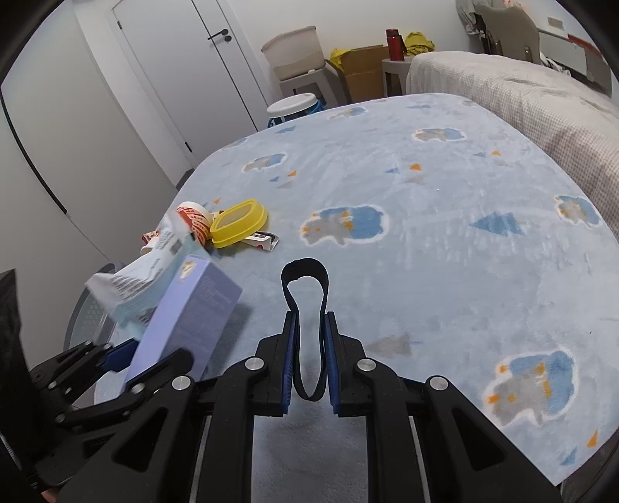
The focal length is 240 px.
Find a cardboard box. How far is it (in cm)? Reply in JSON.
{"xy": [362, 65], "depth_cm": 101.1}
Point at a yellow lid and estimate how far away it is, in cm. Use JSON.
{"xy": [243, 219], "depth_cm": 24.3}
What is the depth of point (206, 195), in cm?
39.2
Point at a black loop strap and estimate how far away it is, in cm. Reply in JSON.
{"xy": [301, 267], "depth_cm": 13.0}
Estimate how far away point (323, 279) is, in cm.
13.1
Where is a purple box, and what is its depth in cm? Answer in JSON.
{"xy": [190, 318], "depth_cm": 13.9}
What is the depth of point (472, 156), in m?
0.238
